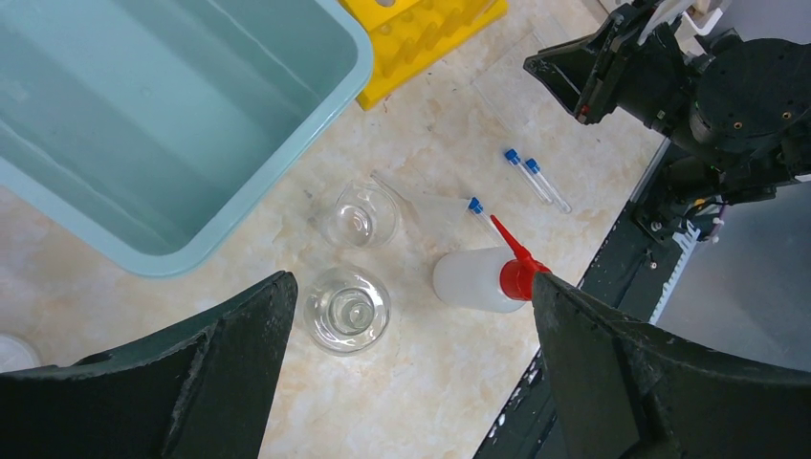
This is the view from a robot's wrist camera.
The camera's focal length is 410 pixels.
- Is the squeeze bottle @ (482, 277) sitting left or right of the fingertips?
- right
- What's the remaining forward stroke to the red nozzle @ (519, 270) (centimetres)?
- 10.2 centimetres
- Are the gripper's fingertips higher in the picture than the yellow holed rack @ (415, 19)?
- nope
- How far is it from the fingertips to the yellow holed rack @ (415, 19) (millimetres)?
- 374 millimetres
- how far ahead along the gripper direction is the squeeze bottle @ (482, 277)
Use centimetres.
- 11.8 centimetres
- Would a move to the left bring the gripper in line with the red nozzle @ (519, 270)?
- nope
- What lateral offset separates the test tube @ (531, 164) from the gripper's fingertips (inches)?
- right by 5.6 inches
